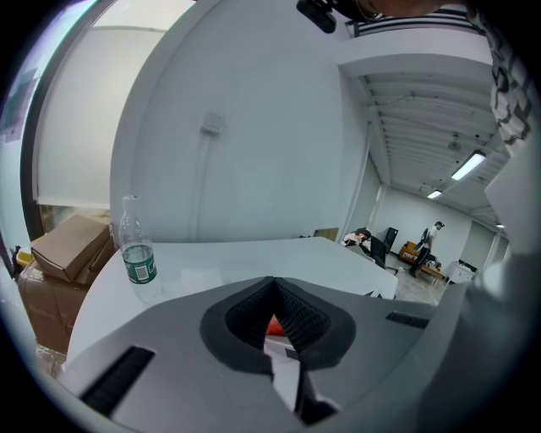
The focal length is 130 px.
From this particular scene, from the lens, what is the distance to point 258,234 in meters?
0.78

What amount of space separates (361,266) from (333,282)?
0.908 ft

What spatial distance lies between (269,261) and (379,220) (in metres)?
6.02

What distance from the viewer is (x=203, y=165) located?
1.563 ft

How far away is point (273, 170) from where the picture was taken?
0.70 meters

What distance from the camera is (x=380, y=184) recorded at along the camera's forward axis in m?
4.03

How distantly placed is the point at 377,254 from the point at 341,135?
192.1 cm

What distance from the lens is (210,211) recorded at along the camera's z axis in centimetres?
56.1

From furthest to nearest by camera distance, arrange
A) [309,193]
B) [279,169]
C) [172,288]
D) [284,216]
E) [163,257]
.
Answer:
[309,193], [284,216], [279,169], [163,257], [172,288]

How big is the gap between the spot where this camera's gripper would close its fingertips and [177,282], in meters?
0.33

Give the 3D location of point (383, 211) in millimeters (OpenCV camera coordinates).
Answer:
(4677, -171, 4364)

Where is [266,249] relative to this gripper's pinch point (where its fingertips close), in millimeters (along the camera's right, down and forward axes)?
(-32, 104, 469)

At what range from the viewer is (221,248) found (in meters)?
0.49

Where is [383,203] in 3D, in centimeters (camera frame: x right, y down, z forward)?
(466.7, -49.0, 434.5)

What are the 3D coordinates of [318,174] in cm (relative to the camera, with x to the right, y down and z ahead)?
(37.2, -32.6, 96.8)

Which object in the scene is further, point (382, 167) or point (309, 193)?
point (382, 167)

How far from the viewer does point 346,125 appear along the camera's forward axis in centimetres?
102.3

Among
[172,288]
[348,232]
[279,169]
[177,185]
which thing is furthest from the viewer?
[348,232]

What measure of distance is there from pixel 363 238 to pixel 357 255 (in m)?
3.46

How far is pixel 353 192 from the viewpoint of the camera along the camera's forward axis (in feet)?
5.47

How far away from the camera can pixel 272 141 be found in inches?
24.83

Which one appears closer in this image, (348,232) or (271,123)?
(271,123)

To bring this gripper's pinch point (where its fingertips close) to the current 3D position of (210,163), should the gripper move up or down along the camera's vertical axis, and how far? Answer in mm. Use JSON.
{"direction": "up", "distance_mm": 273}

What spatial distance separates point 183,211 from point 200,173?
177 mm

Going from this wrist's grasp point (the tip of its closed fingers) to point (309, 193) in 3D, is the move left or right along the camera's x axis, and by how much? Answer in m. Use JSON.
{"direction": "right", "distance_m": 0.290}

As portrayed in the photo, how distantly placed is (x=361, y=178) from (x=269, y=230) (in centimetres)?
166.3

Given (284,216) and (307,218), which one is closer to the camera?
(284,216)
